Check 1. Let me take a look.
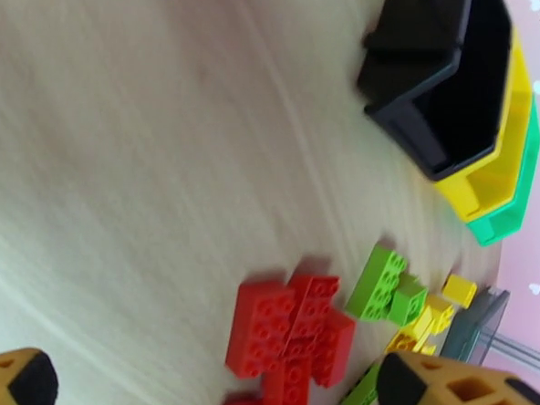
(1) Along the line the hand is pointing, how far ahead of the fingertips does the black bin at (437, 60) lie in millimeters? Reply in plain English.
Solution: Moving straight along its axis, the tool tip reaches the level of the black bin at (437, 60) after 147 mm.
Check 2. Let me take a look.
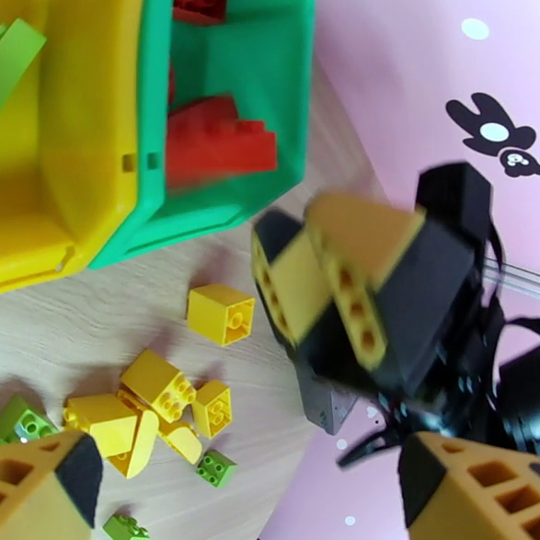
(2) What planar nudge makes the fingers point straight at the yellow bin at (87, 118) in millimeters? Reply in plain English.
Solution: Pointing the fingers straight at the yellow bin at (87, 118) calls for a shift of 63 mm to the left and 74 mm up.
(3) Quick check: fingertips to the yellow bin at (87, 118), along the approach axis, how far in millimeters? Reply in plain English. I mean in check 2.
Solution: In the gripper's forward direction, the gap from the tips to the yellow bin at (87, 118) measures 87 mm.
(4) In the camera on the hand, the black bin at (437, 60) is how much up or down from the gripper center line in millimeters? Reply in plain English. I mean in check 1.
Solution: In the gripper frame, the black bin at (437, 60)'s up/down displacement from the approach line is 65 mm up.
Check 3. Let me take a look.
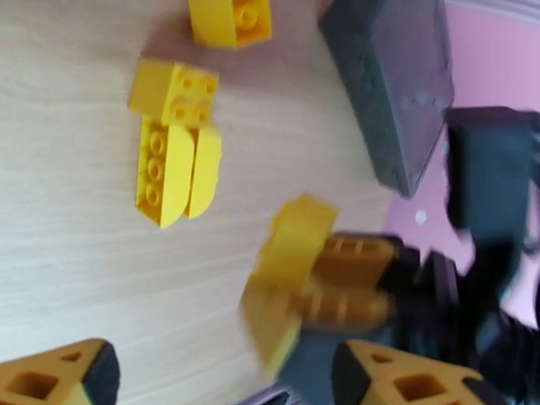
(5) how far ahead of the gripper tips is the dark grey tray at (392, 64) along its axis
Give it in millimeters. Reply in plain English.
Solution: The fingertips would come level with the dark grey tray at (392, 64) after a forward move of 263 mm.
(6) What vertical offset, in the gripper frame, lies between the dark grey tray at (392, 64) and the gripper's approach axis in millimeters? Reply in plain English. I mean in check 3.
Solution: To bring the jaws onto the dark grey tray at (392, 64) vertically in the wrist view, the gripper should travel 29 mm up.
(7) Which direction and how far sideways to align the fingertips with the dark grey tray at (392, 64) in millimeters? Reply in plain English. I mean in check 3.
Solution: Measured left/right from the fingertips, the dark grey tray at (392, 64) sits 155 mm to the right.
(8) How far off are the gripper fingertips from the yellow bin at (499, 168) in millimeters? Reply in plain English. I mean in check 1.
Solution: The distance separating the yellow bin at (499, 168) from the fingertips is 395 mm.
